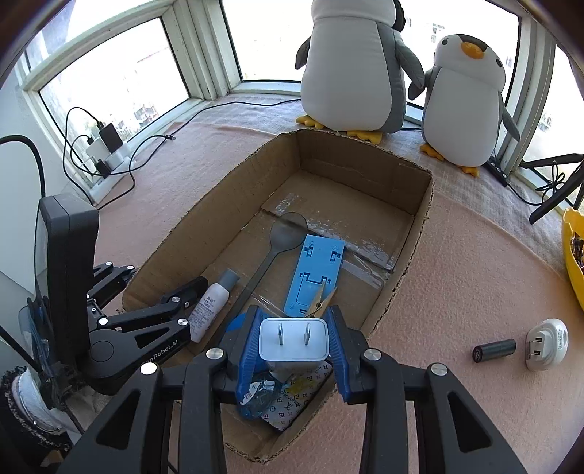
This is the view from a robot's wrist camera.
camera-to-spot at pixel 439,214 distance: 0.22m
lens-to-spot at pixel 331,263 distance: 0.19m
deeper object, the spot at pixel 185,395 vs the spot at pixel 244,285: The spot at pixel 244,285
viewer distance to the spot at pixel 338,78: 0.25m
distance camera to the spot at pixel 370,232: 0.21m
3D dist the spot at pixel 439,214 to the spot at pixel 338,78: 0.23m
